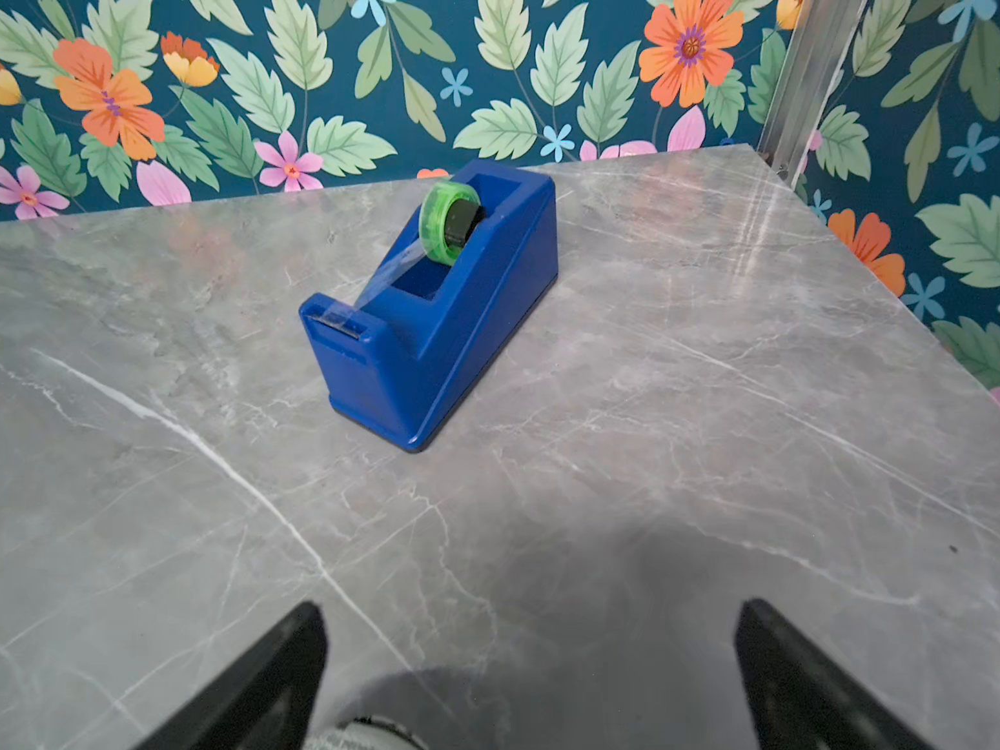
Prompt: Am I, at my fingertips, closer than 80 mm to the green tape roll seen at [450, 192]? Return a boolean.
Response: False

